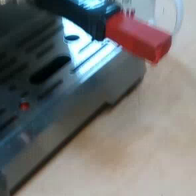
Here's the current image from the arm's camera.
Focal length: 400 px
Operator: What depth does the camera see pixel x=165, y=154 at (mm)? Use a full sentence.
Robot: The camera is separated from pixel x=165, y=154 by 408 mm.
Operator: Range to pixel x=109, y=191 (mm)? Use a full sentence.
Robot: The estimated depth of pixel x=109, y=191 from the camera is 376 mm.
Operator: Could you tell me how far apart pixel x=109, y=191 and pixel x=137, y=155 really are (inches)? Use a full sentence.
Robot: From pixel x=109, y=191 to pixel x=137, y=155 it is 2.0 in.
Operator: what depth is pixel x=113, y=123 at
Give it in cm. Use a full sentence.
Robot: Looking through the camera, pixel x=113, y=123 is about 44.2 cm away.
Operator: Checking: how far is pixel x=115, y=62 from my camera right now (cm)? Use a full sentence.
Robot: The estimated depth of pixel x=115, y=62 from the camera is 43.2 cm.
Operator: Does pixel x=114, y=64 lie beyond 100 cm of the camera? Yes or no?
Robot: No.
